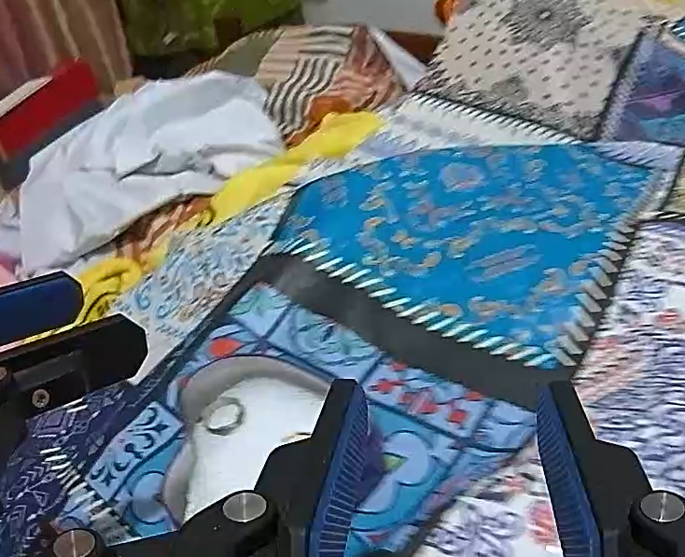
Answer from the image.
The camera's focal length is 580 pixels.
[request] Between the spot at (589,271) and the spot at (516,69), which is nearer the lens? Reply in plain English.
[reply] Should be the spot at (589,271).
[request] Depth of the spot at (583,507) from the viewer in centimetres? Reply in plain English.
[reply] Looks like 7.4 cm.
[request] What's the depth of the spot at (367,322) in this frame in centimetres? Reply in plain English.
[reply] About 33.0 cm.
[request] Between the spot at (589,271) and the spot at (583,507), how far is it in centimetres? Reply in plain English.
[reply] Roughly 27.2 cm in a straight line.
